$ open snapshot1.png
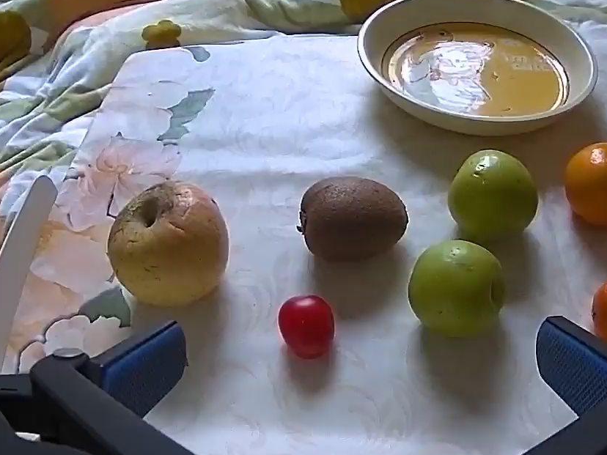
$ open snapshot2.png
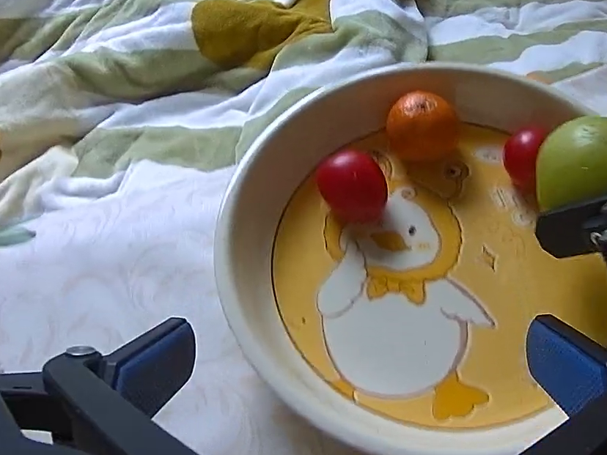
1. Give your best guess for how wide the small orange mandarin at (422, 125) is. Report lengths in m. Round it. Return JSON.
{"estimate_m": 0.04}
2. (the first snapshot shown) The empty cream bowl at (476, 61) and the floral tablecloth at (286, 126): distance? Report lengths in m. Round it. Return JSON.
{"estimate_m": 0.17}
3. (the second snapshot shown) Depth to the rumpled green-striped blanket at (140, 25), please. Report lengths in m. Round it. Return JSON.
{"estimate_m": 0.61}
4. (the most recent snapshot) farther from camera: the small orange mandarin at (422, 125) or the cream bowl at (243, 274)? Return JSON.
{"estimate": "small orange mandarin"}
